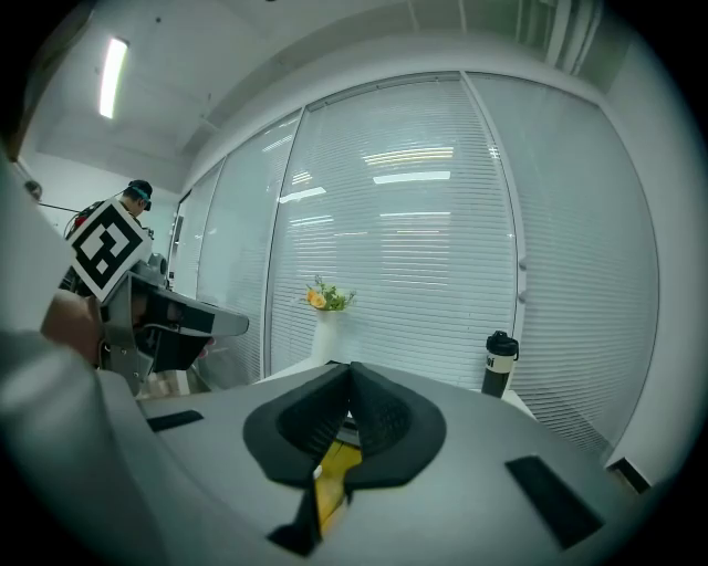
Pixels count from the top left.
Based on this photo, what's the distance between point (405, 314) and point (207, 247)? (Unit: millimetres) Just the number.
1681

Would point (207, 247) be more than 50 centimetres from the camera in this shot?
Yes

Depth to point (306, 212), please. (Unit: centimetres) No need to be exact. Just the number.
78

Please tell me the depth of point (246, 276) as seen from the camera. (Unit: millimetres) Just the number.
917

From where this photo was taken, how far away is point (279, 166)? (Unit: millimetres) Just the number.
907

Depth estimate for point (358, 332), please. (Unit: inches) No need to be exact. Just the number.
25

